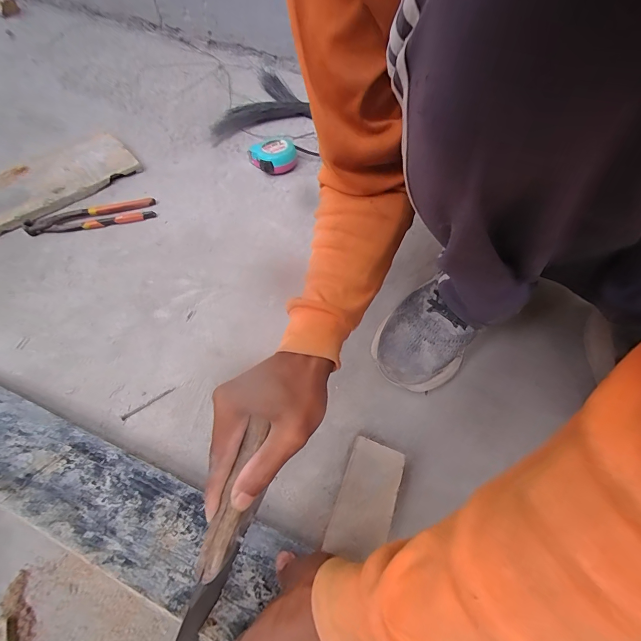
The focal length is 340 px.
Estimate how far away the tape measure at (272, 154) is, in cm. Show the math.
Opposite edges: (248, 155), (297, 155)
True span ≈ 9.6 cm
Span in pixels = 297 - 248 = 49 px
Distance = focal length * true span / span in pixels = 340 * 9.6 / 49 = 66.6 cm
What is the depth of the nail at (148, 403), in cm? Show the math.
Opposite edges: (120, 419), (175, 388)
True span ≈ 8.5 cm
Span in pixels = sqrt((175 - 120)^2 + (419 - 388)^2) = 63 px
Distance = focal length * true span / span in pixels = 340 * 8.5 / 63 = 45.9 cm
